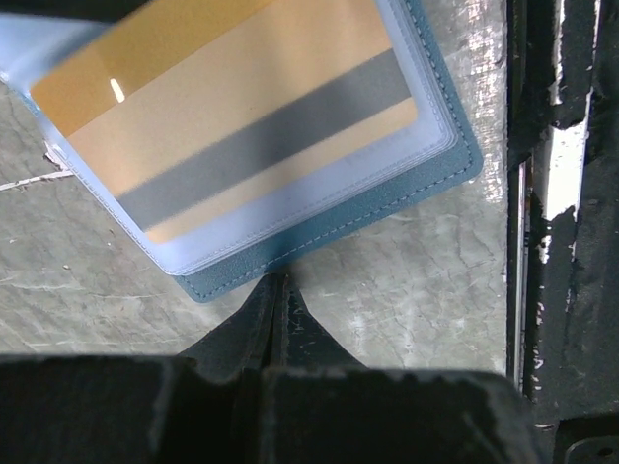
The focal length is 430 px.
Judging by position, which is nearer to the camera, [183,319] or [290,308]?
[290,308]

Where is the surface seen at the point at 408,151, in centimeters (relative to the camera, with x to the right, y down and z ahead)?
(2.8, -2.3, 12.0)

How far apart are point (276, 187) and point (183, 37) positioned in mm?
46

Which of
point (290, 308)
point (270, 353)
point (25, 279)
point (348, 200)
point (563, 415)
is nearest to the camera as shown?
point (270, 353)

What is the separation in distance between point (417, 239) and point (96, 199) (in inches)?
4.14

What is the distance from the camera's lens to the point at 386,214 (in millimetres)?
134

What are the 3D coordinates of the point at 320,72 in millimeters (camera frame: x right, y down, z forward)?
(3, -40, 107)

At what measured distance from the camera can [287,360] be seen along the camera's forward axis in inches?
3.02

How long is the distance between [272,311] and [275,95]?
0.06m

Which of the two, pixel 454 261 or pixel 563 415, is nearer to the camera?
pixel 454 261

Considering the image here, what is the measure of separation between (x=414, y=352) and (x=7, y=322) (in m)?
0.16

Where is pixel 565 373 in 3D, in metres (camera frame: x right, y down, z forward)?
(0.100, 0.056, 0.168)

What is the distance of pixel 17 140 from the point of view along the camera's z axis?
0.13m

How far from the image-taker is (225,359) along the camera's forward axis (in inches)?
3.00

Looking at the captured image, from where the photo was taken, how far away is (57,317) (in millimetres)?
164

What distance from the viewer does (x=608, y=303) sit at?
15.0 centimetres

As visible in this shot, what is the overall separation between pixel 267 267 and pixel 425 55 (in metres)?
0.08

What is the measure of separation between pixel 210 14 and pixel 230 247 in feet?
0.22

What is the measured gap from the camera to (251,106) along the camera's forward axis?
111 mm

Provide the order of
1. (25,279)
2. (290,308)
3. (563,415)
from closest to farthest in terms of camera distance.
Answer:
(290,308) → (25,279) → (563,415)

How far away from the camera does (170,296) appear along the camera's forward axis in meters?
0.16

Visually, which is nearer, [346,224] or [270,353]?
[270,353]

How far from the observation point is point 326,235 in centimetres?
13.7
